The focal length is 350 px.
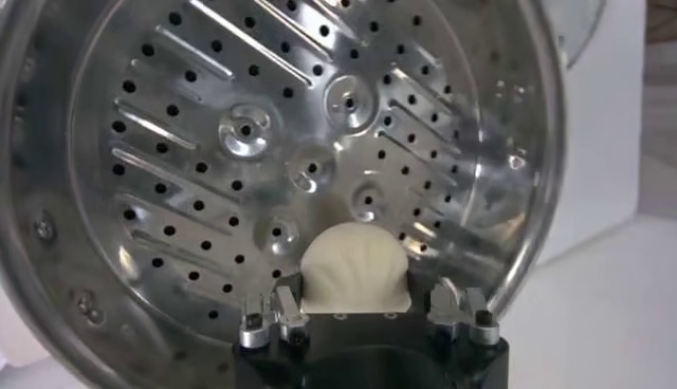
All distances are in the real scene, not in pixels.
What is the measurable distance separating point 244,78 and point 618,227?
0.680 metres

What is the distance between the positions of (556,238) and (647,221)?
189mm

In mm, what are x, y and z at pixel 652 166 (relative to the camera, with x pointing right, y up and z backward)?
(679, 75, -753)

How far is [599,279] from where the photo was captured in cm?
51.2

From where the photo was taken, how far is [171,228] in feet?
0.743

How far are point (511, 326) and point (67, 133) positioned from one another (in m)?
0.524

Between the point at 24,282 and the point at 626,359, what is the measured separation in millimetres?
545

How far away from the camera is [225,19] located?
0.202 meters

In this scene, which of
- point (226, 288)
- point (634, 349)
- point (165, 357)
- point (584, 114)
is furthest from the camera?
point (584, 114)

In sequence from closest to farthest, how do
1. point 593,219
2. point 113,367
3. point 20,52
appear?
1. point 20,52
2. point 113,367
3. point 593,219

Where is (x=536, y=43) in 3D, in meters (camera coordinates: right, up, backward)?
(0.114, 0.092, -0.201)

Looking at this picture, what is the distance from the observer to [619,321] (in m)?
0.441

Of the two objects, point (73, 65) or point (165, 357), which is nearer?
point (73, 65)

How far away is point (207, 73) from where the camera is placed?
20.6 cm

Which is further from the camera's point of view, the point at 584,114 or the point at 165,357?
the point at 584,114

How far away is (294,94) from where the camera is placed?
0.745 feet

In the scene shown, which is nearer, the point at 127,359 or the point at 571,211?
the point at 127,359

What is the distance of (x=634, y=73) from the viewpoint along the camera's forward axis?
53.3cm

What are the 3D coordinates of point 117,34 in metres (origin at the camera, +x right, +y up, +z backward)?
(-0.118, 0.088, -0.183)

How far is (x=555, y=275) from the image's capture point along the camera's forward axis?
1.772 feet

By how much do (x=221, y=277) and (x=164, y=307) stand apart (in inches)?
1.61

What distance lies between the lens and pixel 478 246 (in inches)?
10.90
